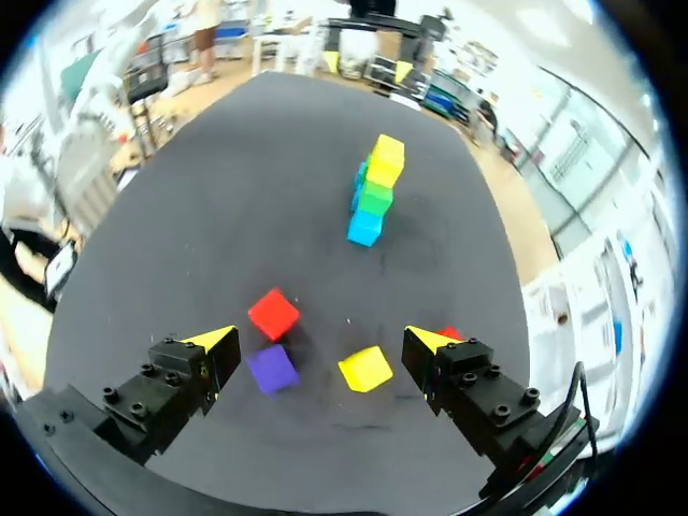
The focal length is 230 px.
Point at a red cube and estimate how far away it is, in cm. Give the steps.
Location: (273, 315)
Endpoints: (259, 299), (290, 331)
Size in the image = √((290 − 259)² + (331 − 299)²) = 45 px
Real size ≈ 3.5 cm
Depth = focal length × real size / size in the image = 230 × 3.5 / 45 = 17.9 cm
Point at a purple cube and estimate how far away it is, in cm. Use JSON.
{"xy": [271, 368], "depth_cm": 14.8}
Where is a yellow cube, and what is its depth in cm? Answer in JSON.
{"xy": [366, 368], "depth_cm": 16.3}
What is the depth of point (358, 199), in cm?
27.0
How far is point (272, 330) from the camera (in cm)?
16.5
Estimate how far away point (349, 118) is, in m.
0.44
